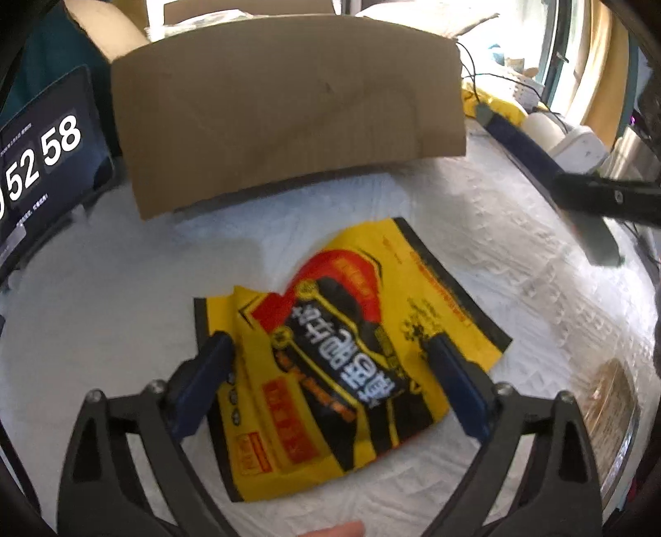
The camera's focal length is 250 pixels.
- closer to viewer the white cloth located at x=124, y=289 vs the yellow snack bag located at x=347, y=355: the yellow snack bag
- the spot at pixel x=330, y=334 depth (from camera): 10.0 centimeters
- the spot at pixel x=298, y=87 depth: 12.1 centimeters
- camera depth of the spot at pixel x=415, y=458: 8.4 centimeters
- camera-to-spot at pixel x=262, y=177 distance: 14.6 centimeters
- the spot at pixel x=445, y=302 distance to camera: 12.8 centimeters
